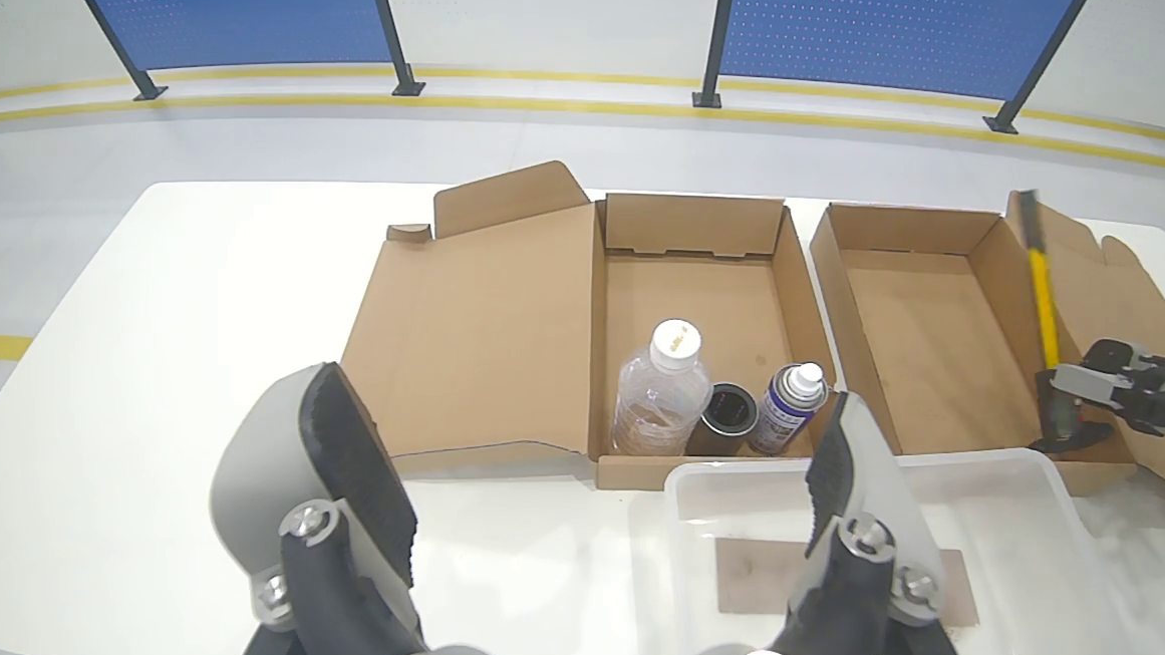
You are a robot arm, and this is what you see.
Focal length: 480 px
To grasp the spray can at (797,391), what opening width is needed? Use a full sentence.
A gripper closing on the spray can at (797,391) needs an opening of about 1.6 inches.

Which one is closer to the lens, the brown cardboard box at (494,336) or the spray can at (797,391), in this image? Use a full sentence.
Between the brown cardboard box at (494,336) and the spray can at (797,391), the one closer to the camera is the spray can.

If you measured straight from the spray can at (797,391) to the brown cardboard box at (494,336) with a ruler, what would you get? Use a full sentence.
In the real scene, the spray can at (797,391) and the brown cardboard box at (494,336) are separated by 11.0 inches, point to point.

